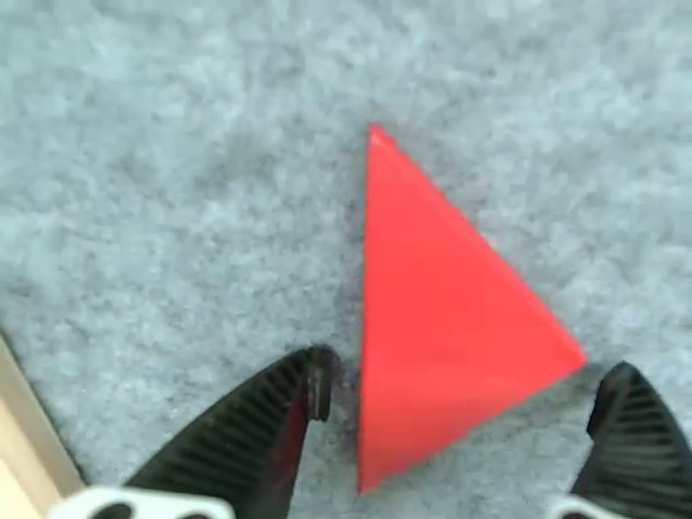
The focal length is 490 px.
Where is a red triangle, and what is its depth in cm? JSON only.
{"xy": [462, 343], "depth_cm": 10.5}
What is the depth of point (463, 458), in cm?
13.2
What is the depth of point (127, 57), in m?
0.082
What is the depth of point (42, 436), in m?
0.121
